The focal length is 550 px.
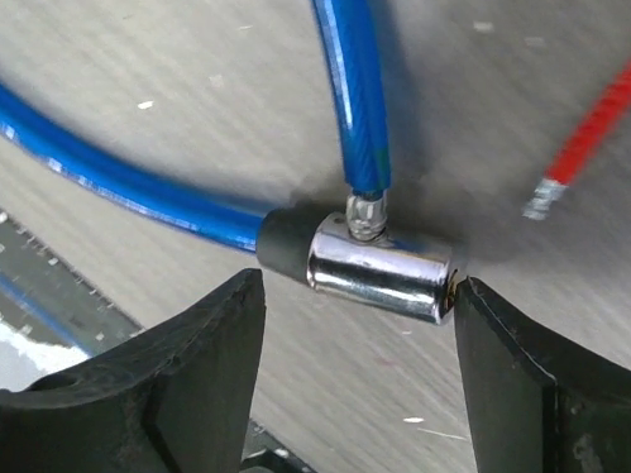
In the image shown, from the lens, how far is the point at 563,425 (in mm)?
63

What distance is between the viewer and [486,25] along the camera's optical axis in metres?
0.117

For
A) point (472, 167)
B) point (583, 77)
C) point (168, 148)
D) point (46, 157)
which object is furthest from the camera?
point (46, 157)

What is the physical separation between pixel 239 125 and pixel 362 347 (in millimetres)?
97

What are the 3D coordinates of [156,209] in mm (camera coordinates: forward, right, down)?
(196, -55, -10)

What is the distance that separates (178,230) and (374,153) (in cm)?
10.6

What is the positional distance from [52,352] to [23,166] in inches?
6.04

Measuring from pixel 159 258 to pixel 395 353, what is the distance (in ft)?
0.346

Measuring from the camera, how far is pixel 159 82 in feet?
0.568

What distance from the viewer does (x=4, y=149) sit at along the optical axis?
9.38 inches

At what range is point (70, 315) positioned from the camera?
0.311 m

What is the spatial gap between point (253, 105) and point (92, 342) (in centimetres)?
21.1

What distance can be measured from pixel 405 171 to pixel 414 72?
2.9cm

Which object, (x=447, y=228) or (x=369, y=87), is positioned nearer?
(x=369, y=87)

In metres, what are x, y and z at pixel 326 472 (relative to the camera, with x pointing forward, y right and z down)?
(0.296, 0.007, 0.126)

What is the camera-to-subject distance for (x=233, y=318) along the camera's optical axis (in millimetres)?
116

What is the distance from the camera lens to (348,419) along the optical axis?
0.251m

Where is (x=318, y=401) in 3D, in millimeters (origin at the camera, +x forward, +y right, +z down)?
(253, 2, 75)

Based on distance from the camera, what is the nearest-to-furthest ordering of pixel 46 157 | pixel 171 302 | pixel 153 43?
1. pixel 153 43
2. pixel 46 157
3. pixel 171 302

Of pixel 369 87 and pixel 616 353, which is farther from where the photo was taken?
pixel 616 353

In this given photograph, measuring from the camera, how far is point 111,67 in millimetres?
179

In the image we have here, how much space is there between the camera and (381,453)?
258 millimetres

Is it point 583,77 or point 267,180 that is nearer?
point 583,77
